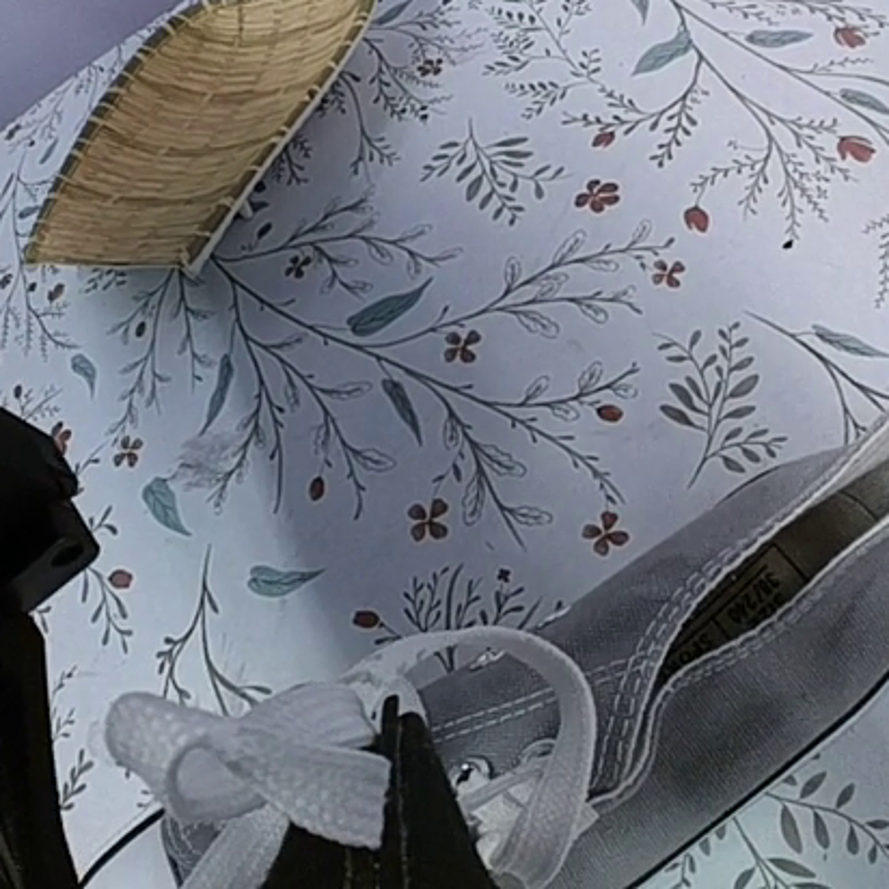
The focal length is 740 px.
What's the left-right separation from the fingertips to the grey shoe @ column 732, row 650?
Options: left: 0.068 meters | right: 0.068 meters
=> right: 0.068 meters
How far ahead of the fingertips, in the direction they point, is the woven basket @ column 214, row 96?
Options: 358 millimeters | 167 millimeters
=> 358 millimeters
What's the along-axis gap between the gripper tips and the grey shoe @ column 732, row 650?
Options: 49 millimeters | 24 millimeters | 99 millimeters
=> 24 millimeters
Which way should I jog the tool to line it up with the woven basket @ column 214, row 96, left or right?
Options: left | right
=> left
